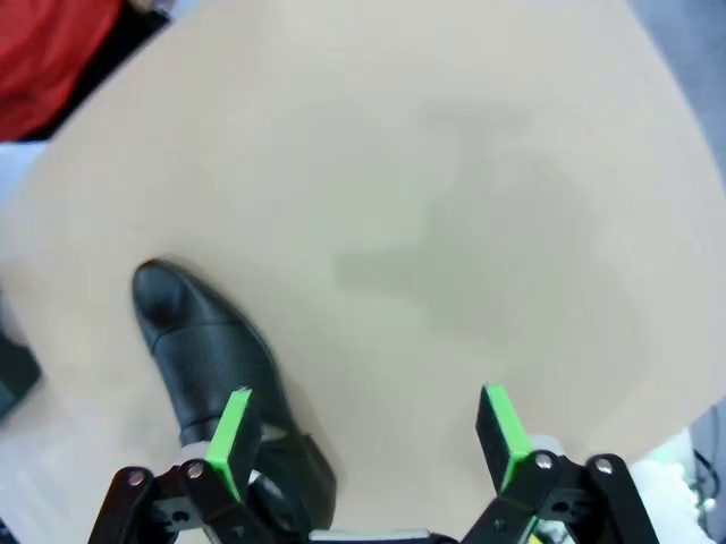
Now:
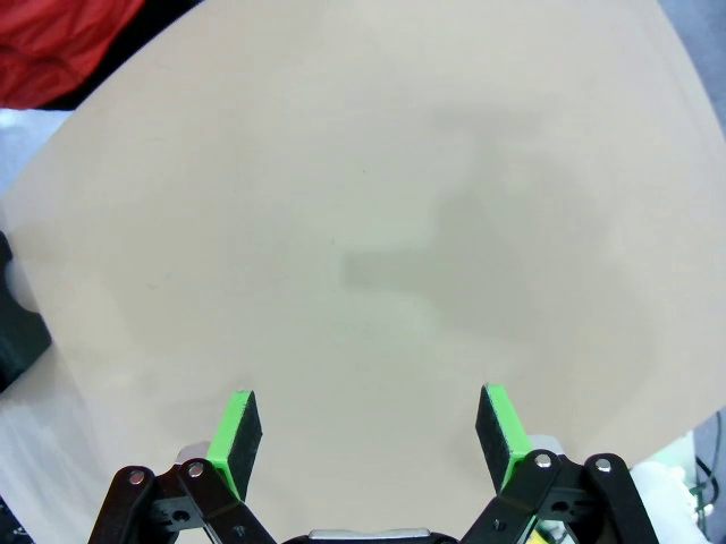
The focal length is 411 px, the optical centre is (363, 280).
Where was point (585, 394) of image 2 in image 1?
[565, 402]
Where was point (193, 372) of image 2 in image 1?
hidden
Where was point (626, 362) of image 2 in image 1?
[607, 366]
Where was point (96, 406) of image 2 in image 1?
[87, 433]
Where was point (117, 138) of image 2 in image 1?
[85, 173]
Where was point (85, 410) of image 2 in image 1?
[77, 438]
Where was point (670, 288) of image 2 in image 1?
[650, 288]
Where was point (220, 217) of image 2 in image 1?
[186, 246]
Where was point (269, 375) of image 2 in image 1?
hidden
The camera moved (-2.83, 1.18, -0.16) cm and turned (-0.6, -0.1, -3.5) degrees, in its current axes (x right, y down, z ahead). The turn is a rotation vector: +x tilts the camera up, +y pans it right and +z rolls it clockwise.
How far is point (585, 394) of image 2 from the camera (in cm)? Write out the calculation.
Same point in image 1: (565, 402)
Lens distortion: too large to triangulate
Estimated depth ≈ 31.9 cm
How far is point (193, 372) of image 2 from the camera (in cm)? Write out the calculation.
Same point in image 1: hidden, so can't triangulate
Estimated depth ≈ 36.2 cm
